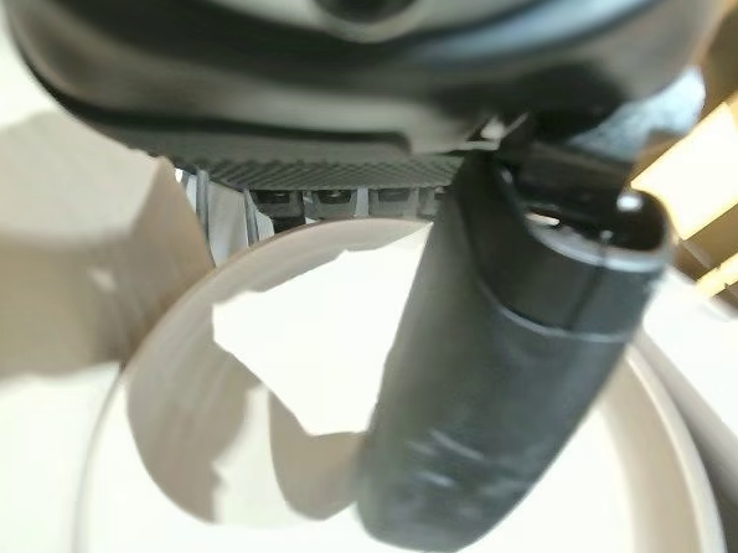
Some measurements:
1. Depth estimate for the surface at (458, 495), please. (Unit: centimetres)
8 centimetres, roughly.
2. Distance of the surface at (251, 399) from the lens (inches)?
About 6 inches from the camera.
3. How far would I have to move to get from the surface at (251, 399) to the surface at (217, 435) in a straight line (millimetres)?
That's roughly 17 millimetres.
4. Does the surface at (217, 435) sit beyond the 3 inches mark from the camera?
yep
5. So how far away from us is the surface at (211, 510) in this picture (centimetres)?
The surface at (211, 510) sits about 12 centimetres away.
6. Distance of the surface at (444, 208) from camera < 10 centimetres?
yep
